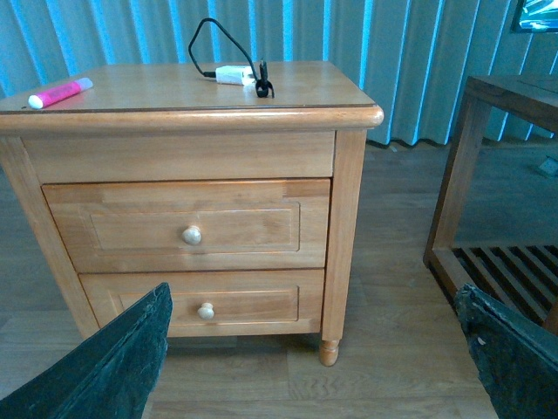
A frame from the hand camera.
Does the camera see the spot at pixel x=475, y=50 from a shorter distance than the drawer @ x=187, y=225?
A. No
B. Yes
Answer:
A
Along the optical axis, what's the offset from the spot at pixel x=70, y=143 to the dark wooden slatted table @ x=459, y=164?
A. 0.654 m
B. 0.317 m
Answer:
B
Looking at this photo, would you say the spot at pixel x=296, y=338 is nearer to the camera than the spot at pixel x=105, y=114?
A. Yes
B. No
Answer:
B
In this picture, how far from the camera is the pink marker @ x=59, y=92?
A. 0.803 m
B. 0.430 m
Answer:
B
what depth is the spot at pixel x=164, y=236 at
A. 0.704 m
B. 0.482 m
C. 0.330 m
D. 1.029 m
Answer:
B
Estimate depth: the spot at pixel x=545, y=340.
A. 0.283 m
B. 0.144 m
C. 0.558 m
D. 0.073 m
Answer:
D
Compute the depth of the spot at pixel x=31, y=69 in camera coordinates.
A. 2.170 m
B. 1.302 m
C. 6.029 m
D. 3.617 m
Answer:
B
